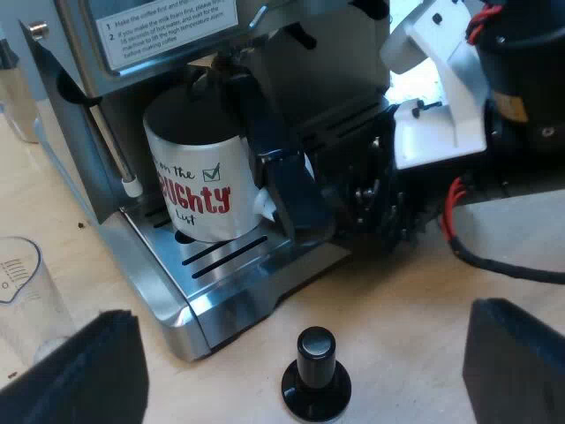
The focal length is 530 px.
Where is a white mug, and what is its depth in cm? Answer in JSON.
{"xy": [214, 200], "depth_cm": 37.3}
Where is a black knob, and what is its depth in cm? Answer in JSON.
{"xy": [316, 383], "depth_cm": 35.2}
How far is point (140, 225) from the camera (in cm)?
42.1
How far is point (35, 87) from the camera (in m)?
0.391
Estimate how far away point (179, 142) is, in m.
0.344
